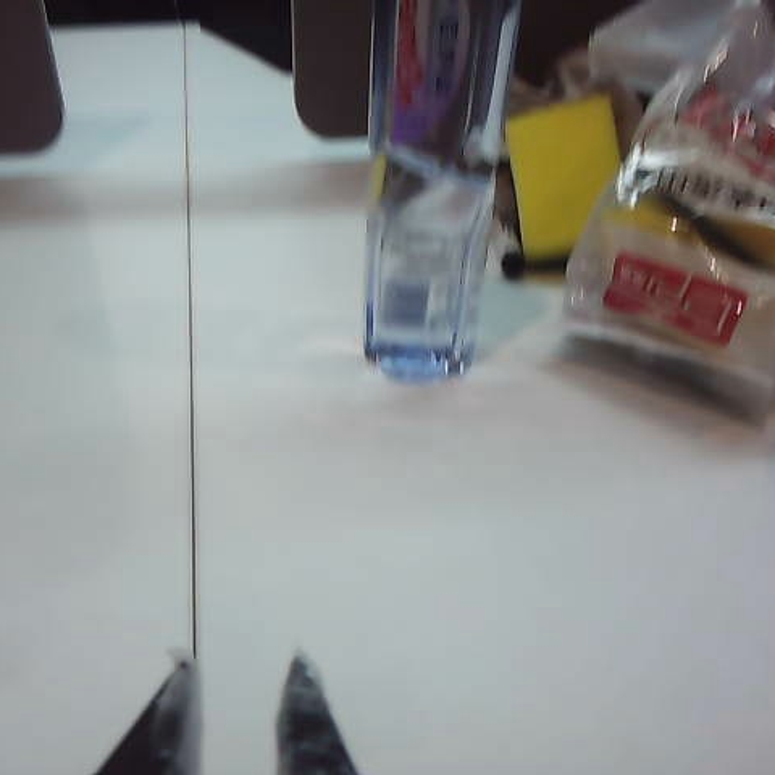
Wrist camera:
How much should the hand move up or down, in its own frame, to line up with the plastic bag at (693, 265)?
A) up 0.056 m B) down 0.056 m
B)
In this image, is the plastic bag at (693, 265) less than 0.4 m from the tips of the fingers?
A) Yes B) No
A)
